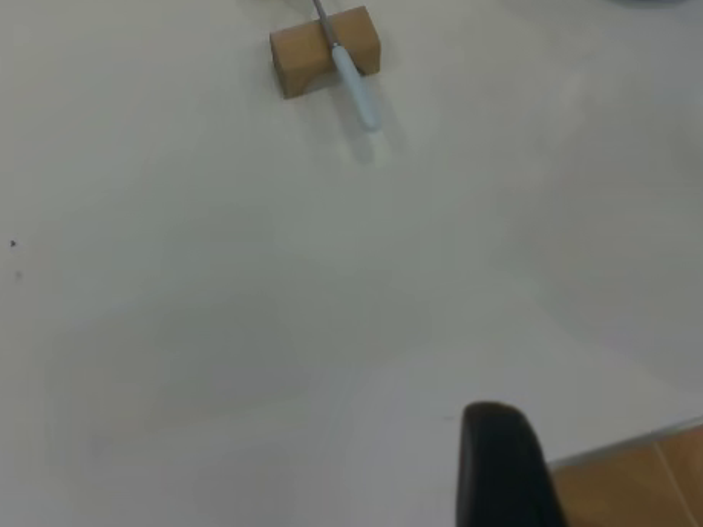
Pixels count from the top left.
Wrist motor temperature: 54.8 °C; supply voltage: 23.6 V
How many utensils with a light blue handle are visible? One
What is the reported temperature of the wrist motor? 54.8 °C
Which one is more in the foreground, point [622, 483] or the spot seen at [356, 88]? the spot seen at [356, 88]
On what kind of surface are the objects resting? The objects are resting on a smooth, white or pale grey surface.
Nearer to camera: point [521, 455], or point [437, 181]? point [521, 455]
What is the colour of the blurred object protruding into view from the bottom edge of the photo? Black
